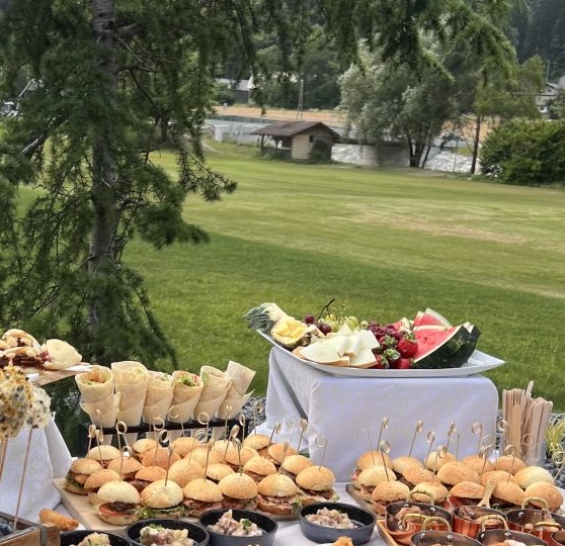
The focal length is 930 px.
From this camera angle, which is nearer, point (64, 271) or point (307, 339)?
point (307, 339)

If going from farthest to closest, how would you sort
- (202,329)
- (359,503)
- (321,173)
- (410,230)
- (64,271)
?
(321,173) > (410,230) > (202,329) > (64,271) > (359,503)

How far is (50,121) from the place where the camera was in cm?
490

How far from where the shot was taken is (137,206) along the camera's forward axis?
5.37m

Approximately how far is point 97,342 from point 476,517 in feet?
9.36

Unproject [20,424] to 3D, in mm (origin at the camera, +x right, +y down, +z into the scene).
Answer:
(-646, 374, 2270)

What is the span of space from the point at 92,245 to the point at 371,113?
4835cm

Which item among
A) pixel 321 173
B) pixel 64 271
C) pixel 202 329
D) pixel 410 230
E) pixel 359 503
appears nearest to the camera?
pixel 359 503

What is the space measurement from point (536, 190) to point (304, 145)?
53.7 ft

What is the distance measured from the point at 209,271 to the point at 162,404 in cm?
1209

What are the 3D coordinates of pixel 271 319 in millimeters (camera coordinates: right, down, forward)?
(-50, 208, 4242)

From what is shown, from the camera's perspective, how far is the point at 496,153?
48.7 m

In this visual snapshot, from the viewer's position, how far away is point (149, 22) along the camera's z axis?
5.57m

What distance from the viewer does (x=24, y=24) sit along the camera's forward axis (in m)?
5.37

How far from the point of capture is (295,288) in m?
14.6

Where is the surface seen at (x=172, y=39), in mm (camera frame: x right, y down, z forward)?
(-687, -1461, 5755)

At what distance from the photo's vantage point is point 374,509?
3.07m

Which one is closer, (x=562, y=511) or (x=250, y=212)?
(x=562, y=511)

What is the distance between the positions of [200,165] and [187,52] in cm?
75

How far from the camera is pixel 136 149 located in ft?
16.5

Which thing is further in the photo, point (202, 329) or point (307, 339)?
point (202, 329)

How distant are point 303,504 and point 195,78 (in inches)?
145

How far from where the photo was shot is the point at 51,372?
308 centimetres
